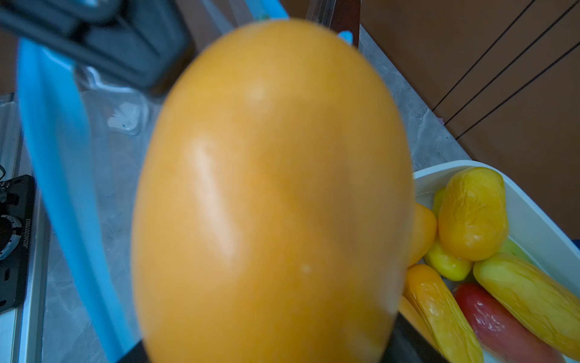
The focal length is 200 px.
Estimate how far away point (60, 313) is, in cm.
28.0
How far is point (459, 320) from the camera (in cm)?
23.1
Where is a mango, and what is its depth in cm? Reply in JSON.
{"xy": [474, 228], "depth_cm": 22.3}
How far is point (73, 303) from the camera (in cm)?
28.4
